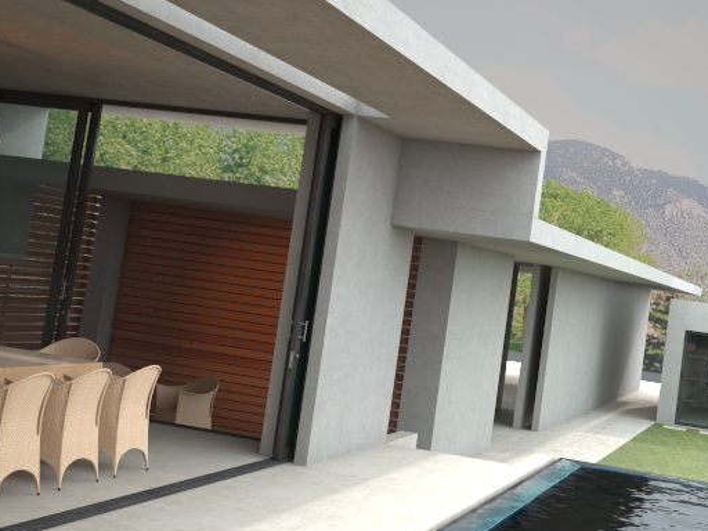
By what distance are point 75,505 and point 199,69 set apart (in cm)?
353

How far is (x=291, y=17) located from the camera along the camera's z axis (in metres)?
7.22

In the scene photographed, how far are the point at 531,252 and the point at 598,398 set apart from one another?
13.6 metres

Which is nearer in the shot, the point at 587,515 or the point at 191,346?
the point at 587,515

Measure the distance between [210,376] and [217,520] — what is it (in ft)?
22.0

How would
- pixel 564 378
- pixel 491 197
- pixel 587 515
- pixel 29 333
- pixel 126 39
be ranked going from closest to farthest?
1. pixel 126 39
2. pixel 587 515
3. pixel 491 197
4. pixel 29 333
5. pixel 564 378

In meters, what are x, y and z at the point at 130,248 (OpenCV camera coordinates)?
(-3.05, -0.25, 17.28)

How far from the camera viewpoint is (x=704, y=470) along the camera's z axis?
19417mm

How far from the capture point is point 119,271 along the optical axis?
17285 mm

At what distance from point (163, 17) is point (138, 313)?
9.62 m

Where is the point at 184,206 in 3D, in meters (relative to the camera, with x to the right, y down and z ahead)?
(-2.22, -0.79, 16.47)

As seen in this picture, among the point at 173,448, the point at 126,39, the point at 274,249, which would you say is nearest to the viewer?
the point at 126,39

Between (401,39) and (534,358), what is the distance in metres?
15.4

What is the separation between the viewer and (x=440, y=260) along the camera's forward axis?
15414 mm

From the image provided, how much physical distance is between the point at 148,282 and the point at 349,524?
8.67 meters

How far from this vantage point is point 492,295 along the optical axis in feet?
57.2

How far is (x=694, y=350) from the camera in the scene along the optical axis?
2695 cm

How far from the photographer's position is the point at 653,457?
20.5 meters

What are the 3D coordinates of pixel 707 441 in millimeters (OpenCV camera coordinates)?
(7083, 3549, 24221)

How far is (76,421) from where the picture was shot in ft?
30.1

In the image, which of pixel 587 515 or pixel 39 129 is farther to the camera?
pixel 39 129

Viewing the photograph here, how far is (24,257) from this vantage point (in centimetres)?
1348

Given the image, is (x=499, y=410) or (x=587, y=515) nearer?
(x=587, y=515)
